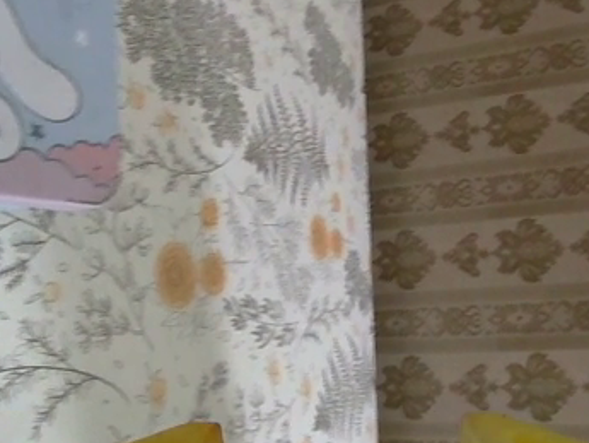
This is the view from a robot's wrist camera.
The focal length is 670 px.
Between pixel (x=367, y=238) and pixel (x=145, y=142), the one that comes first in depth is pixel (x=145, y=142).
Of pixel (x=383, y=197) and pixel (x=72, y=52), the camera is closer to pixel (x=72, y=52).
The distance separating pixel (x=224, y=401) and pixel (x=72, y=52) is roughly 26.8cm.
